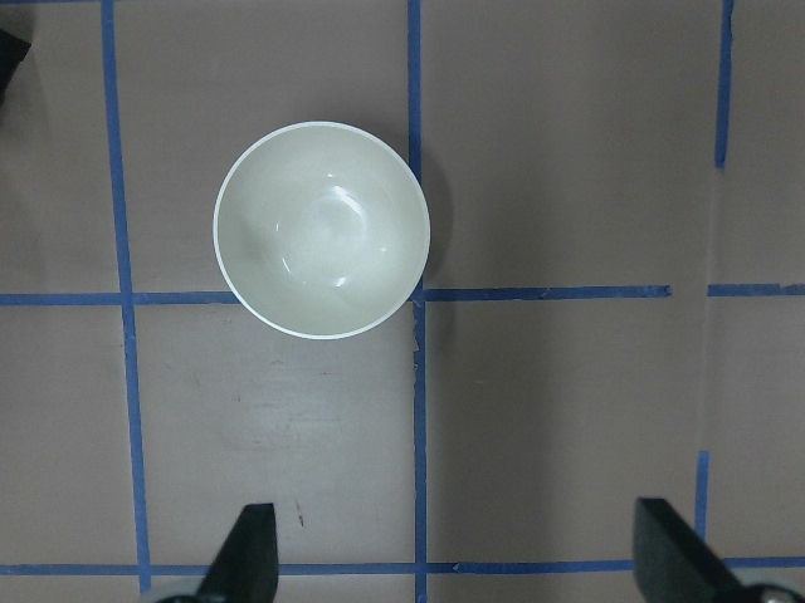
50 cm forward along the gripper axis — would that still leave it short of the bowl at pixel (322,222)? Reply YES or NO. NO.
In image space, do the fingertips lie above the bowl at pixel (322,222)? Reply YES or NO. NO.
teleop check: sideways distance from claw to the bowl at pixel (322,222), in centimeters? 8.2 cm left.
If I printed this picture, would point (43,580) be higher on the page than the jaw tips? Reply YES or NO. NO.
